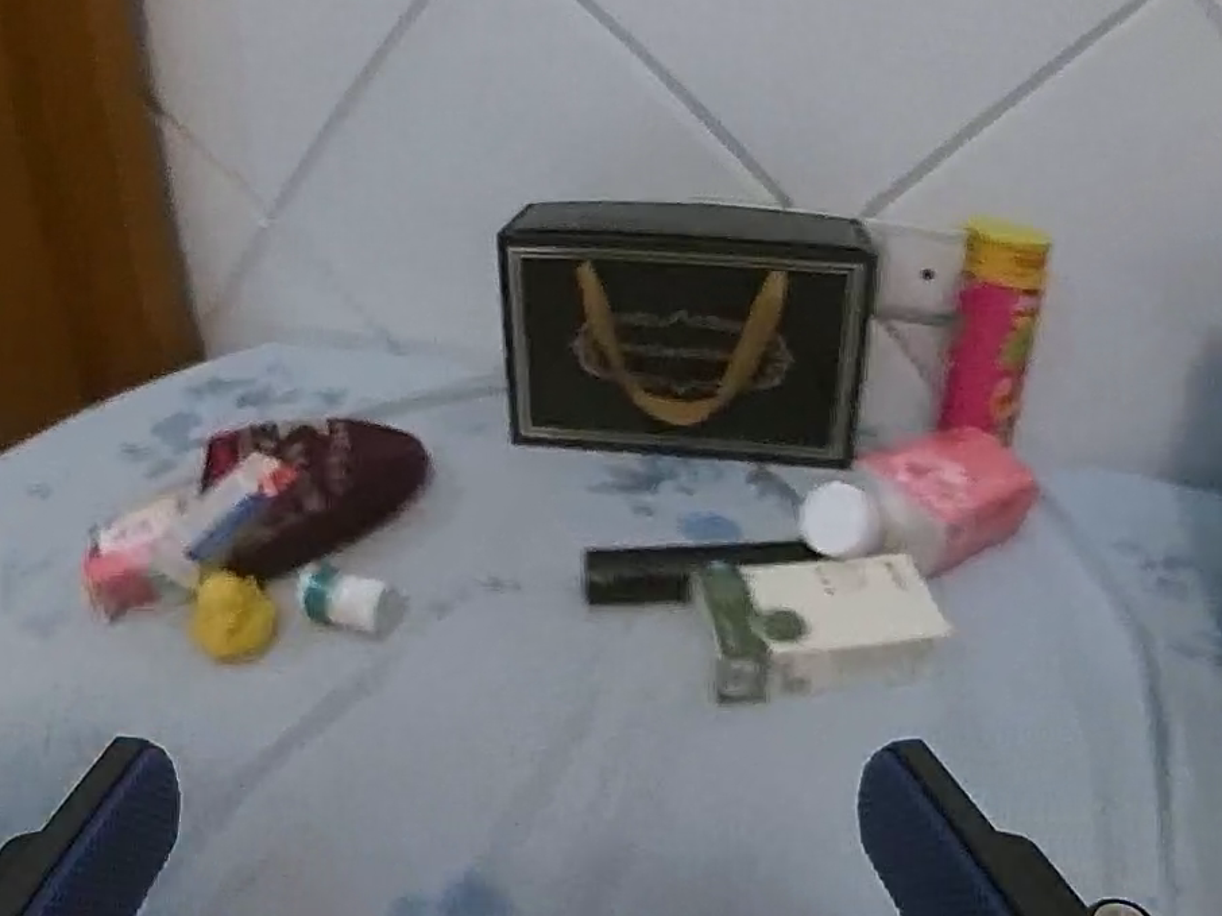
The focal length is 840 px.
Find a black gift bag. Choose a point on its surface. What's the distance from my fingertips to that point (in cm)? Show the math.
Where the fingertips would meet: at (528, 730), depth ≈ 12.9 cm
Black gift bag: at (687, 344), depth ≈ 59.9 cm
Ahead = object depth - fingertip depth = 59.9 - 12.9 = 47.0 cm
Right of the fingertips ≈ 12.1 cm
Down from the fingertips ≈ -15.1 cm
Distance = √(ahead² + right² + down²) = √(47.0² + 12.1² + (-15.1)²) = 50.8 cm
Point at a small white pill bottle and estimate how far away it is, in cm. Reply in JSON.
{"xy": [350, 600], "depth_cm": 49.4}
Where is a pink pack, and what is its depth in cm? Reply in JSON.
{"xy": [950, 493], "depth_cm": 49.0}
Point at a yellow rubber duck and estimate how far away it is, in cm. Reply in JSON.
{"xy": [231, 617], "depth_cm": 47.1}
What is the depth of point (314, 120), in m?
0.788
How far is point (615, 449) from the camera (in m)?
0.668
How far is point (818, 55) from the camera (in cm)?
57.1
